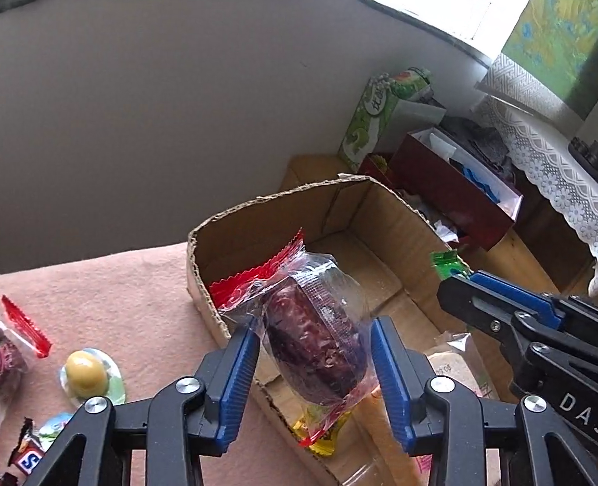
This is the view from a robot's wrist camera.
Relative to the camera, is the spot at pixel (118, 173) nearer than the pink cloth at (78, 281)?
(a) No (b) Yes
a
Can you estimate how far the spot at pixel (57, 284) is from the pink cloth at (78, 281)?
1.8 cm
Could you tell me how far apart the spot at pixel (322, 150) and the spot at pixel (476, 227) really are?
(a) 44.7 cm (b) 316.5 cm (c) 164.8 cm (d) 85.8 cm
a
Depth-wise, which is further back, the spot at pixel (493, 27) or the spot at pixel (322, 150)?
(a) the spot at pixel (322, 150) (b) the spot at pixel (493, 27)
b
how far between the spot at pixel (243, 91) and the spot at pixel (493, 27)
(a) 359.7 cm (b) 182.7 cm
b
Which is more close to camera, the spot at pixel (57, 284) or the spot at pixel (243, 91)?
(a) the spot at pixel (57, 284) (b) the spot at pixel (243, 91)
a
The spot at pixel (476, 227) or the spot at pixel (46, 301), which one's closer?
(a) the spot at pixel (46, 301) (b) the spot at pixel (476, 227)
a
